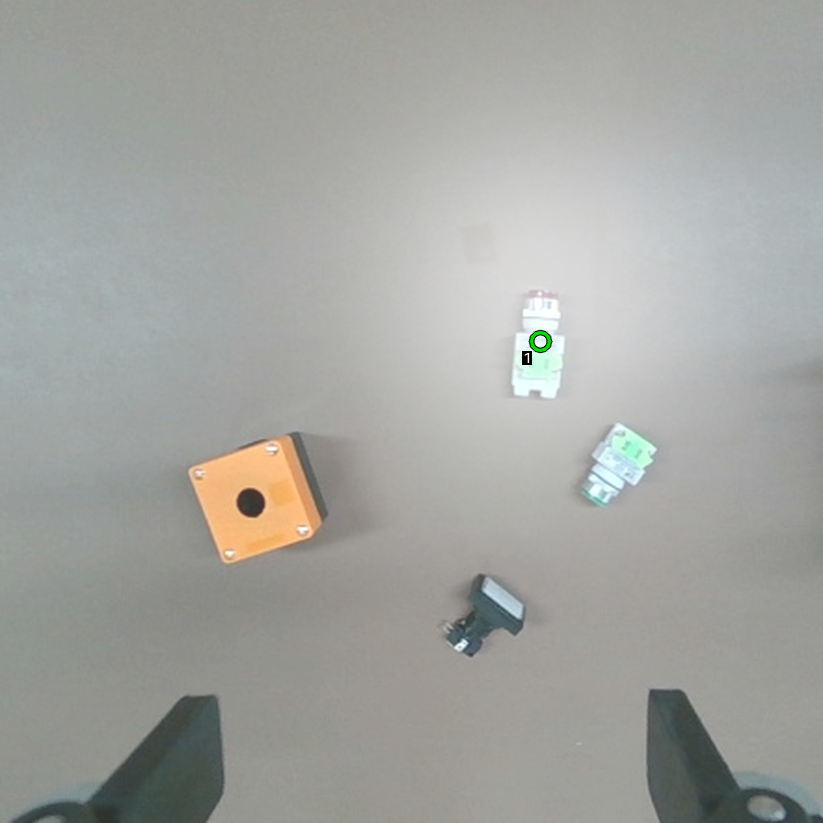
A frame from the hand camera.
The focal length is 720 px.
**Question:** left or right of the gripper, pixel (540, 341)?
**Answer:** right

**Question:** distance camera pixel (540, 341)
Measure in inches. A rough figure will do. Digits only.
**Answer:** 22

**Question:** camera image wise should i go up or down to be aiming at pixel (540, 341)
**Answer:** up

